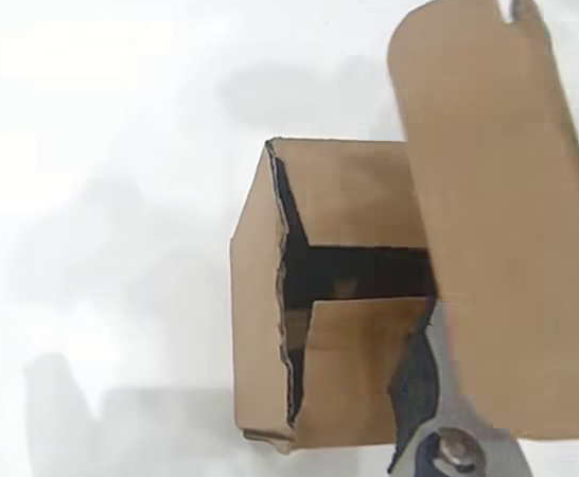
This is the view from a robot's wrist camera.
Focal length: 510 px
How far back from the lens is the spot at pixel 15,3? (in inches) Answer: About 9.3 in from the camera.
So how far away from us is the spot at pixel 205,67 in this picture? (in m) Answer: Maybe 0.247 m.
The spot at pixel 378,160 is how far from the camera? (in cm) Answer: It's roughly 15.6 cm from the lens.
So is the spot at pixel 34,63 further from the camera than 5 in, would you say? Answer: Yes.
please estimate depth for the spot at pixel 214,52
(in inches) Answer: 9.9 in.
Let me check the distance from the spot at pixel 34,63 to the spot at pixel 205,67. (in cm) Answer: approx 8.1 cm
